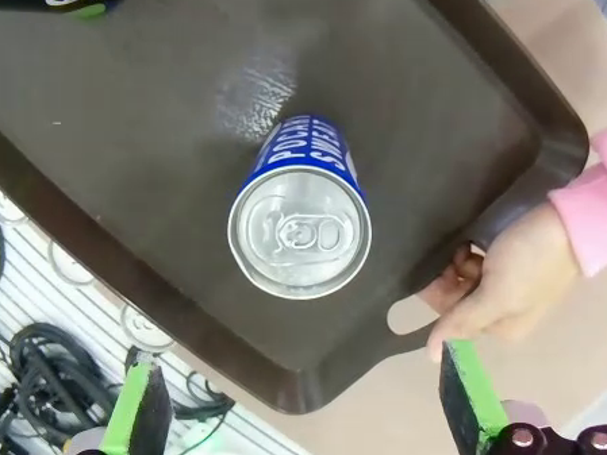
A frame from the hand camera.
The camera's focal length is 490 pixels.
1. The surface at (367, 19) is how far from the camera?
Approximately 277 millimetres
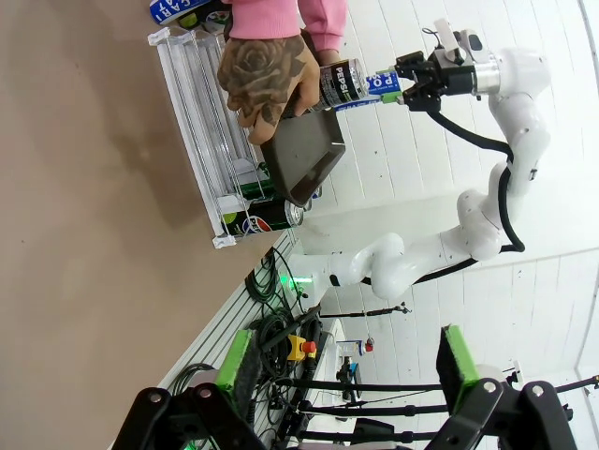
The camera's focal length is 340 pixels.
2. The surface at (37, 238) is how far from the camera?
Approximately 278 millimetres
